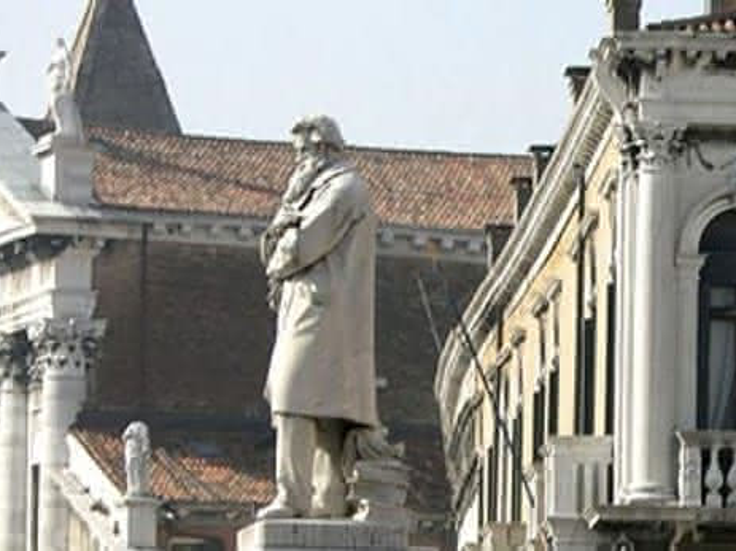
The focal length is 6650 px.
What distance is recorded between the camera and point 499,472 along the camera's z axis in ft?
231

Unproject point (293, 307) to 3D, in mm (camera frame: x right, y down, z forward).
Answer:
(-354, 151, 31579)

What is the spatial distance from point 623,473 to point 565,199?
7.76 m

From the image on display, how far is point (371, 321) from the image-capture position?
31.7 meters

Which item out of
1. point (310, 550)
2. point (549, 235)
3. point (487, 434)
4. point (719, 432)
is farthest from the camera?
point (487, 434)

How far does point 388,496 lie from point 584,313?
25506 millimetres

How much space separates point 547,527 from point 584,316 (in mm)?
2859

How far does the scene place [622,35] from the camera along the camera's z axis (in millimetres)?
52655

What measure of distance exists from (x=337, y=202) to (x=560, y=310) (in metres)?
29.0

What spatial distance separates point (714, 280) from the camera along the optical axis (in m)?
53.3

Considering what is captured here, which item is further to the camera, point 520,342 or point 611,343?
point 520,342

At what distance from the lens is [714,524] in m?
52.5

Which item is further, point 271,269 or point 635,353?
point 635,353

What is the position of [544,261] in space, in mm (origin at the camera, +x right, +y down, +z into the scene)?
(1678, -136, 63291)

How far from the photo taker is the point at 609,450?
2124 inches

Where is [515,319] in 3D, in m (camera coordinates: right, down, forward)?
(1.51, 0.46, 68.05)

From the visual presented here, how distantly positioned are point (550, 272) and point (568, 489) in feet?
25.3

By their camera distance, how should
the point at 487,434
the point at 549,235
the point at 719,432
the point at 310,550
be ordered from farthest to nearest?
the point at 487,434, the point at 549,235, the point at 719,432, the point at 310,550

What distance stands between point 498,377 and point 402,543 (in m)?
39.1

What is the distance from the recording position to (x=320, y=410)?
3140 centimetres

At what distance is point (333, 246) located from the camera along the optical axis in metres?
31.4

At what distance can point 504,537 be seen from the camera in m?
63.6

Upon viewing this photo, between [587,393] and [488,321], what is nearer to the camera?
[587,393]
